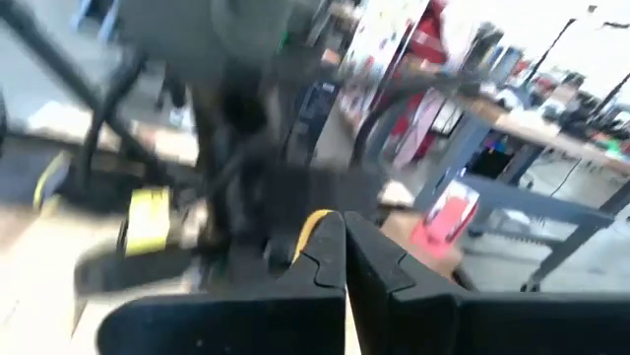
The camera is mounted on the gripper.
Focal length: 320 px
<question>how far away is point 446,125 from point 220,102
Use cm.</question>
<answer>roughly 377.4 centimeters</answer>
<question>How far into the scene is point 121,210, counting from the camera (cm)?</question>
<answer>roughly 41.3 centimeters</answer>
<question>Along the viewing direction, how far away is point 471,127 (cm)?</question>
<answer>roughly 117.8 centimeters</answer>
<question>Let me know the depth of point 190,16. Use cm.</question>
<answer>roughly 12.3 centimeters</answer>
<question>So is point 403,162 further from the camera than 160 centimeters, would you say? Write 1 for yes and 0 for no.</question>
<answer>1</answer>
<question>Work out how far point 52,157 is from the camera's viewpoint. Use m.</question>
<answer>roughly 0.392 meters</answer>
